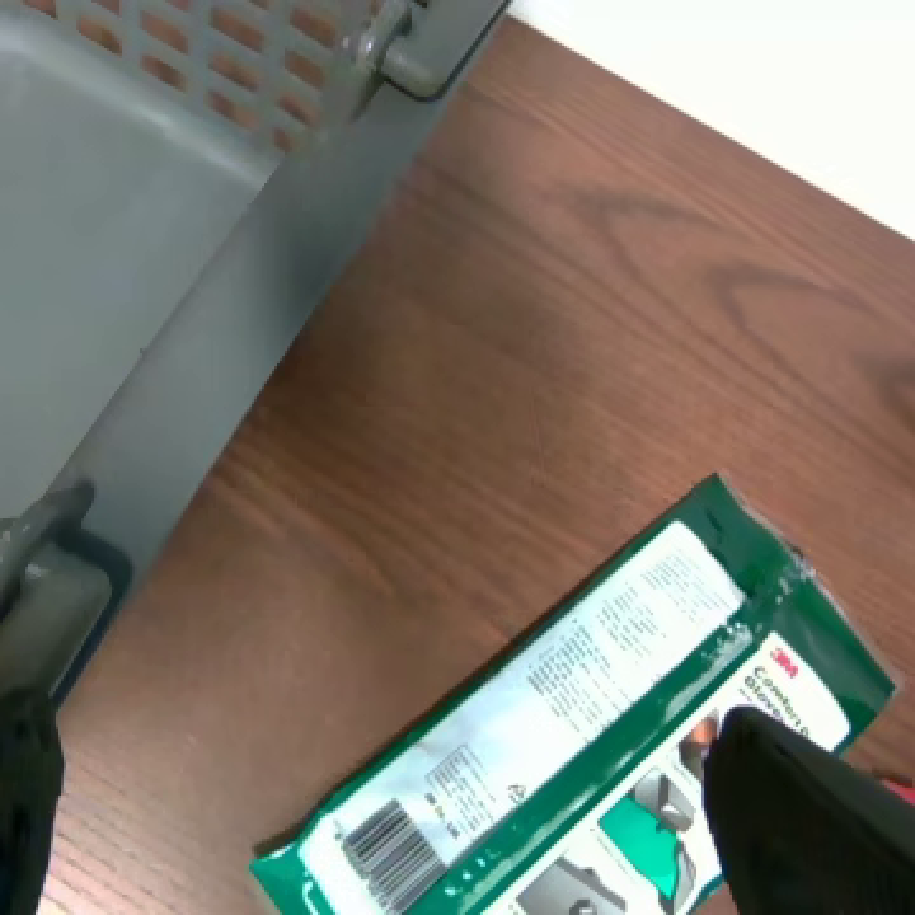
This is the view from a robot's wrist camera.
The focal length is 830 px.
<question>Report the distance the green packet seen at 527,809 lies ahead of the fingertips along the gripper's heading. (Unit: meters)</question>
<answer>0.182 m</answer>
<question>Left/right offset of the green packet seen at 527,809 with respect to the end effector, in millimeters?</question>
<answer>67 mm right</answer>
